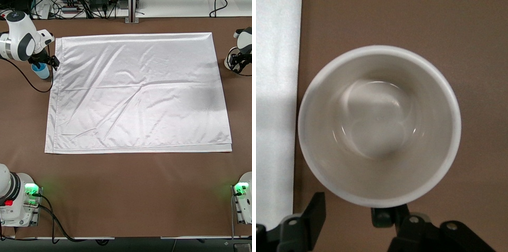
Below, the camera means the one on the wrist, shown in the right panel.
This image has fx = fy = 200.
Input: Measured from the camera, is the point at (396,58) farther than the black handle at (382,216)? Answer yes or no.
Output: no
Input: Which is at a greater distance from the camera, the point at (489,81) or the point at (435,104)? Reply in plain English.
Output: Looks like the point at (489,81).
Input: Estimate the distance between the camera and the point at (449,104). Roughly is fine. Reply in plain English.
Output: It's about 12 centimetres away.
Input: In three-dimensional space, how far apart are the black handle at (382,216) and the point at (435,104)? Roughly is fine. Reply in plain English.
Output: Just about 9 centimetres.
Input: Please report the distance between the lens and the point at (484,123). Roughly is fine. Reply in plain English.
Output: Roughly 21 centimetres from the viewpoint.
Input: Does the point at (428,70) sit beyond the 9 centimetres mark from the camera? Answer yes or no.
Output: yes
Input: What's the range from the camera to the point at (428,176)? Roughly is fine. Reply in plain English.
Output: I'd say 13 centimetres.
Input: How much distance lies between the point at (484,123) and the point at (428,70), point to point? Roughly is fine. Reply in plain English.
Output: About 12 centimetres, straight-line.
